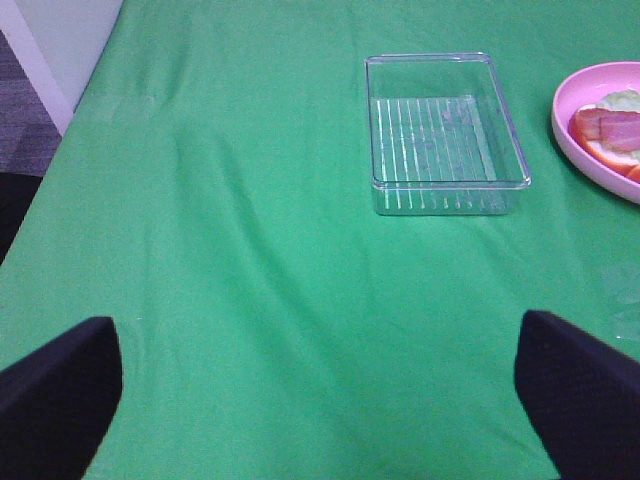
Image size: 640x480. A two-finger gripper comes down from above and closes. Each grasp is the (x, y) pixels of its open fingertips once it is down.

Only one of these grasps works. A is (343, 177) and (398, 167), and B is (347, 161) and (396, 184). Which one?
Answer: A

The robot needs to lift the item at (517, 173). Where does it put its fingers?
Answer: [[473, 141], [532, 158]]

